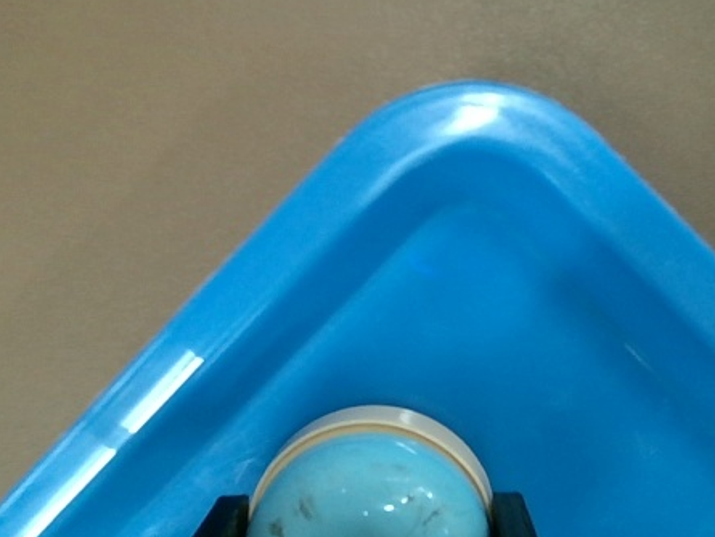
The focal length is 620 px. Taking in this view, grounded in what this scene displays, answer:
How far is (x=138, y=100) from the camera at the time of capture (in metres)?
0.174

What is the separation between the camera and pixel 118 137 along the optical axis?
0.176 metres

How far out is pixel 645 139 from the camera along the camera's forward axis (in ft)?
0.511

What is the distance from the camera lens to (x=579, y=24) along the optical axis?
0.157 metres

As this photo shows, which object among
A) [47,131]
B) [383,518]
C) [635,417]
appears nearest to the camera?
[383,518]

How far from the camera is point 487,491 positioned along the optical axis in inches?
5.81

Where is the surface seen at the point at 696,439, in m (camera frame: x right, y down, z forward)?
(0.089, 0.045, 0.154)

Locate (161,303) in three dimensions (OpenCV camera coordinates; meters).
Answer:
(-0.054, 0.010, 0.176)

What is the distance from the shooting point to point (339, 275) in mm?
148

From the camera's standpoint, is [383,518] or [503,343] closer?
[383,518]

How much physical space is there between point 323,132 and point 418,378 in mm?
70

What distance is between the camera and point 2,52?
7.06 inches

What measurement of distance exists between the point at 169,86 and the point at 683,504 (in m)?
0.177

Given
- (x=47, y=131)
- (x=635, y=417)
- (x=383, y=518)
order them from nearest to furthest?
(x=383, y=518)
(x=635, y=417)
(x=47, y=131)

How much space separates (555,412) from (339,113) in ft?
0.319

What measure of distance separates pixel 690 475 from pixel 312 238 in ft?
0.382

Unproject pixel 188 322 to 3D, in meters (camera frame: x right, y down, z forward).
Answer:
(-0.035, 0.012, 0.135)

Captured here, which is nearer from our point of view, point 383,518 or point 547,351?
point 383,518

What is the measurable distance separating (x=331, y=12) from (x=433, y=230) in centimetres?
6.3

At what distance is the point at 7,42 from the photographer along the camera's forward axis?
17.9 cm

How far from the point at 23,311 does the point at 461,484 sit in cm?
13.1

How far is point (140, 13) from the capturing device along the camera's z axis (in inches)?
6.83

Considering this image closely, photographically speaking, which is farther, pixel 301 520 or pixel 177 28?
pixel 177 28
